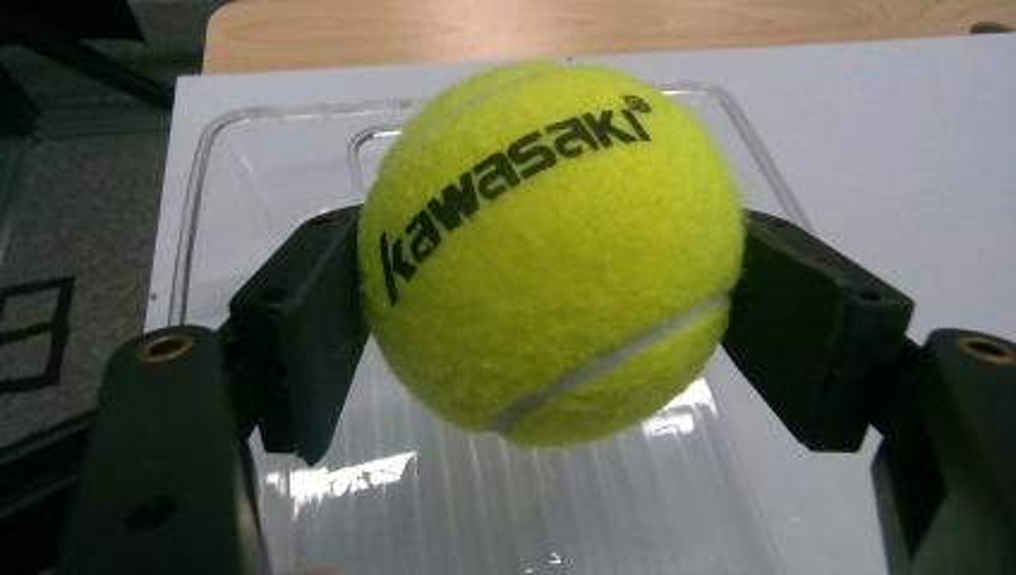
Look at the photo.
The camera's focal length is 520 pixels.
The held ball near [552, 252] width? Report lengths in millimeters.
53 millimeters
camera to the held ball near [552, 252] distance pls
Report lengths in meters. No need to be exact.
0.06 meters
